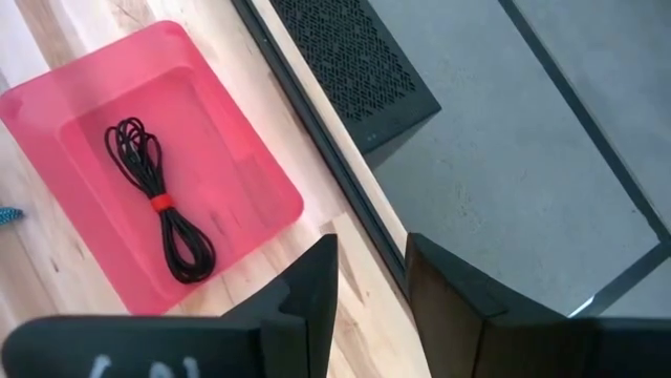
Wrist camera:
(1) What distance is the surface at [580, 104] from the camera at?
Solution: roughly 170cm
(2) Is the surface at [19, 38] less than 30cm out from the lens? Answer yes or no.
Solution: no
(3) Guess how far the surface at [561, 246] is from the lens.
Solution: roughly 149cm
